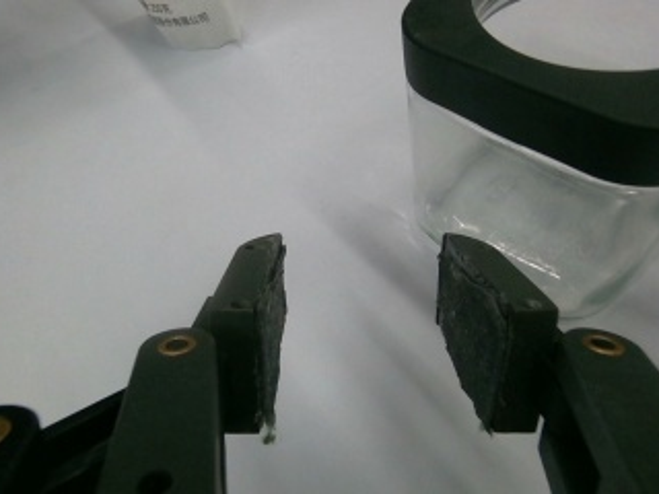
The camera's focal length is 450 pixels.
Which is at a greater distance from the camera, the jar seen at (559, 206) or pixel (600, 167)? The jar seen at (559, 206)
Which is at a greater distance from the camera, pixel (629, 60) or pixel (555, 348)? Pixel (629, 60)
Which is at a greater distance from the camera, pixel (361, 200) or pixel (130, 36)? Pixel (130, 36)
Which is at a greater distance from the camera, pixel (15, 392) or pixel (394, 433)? Pixel (15, 392)
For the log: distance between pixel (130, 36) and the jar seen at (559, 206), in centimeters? Roughly 28.2 cm
